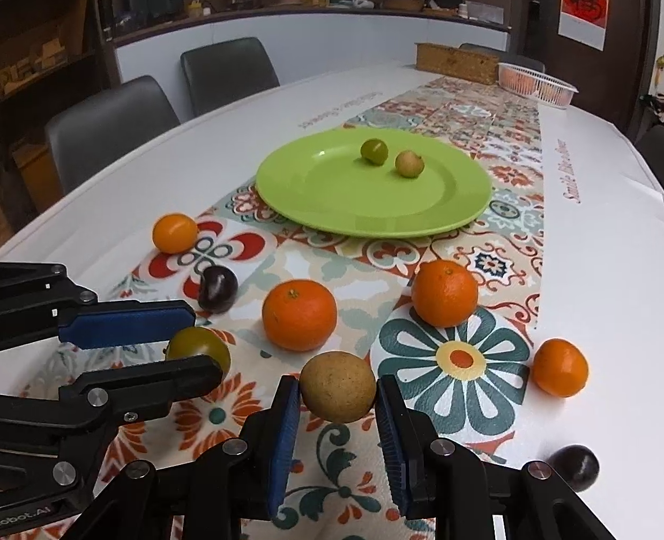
> How distant is the tan round fruit near (338,393) from the small orange near (559,368)?
(1) 0.120 meters
(2) 0.056 meters
1
> Can you tell how far the tan round fruit near (338,393) is from the camera?
(1) 0.104 meters
(2) 0.057 meters
1
> camera to the small orange near (559,368) distance pls
(1) 0.091 meters
(2) 0.136 meters
2
> Any idea how far point (122,418) is from point (320,490)?
(1) 0.092 meters
(2) 0.045 meters
1
> Checking: how far is point (243,137) from my camera right now?
(1) 0.254 meters
(2) 0.440 meters
2
> what depth is point (397,449) at
(1) 0.540 meters
(2) 0.279 meters
(3) 0.075 meters
(4) 0.144 meters
3
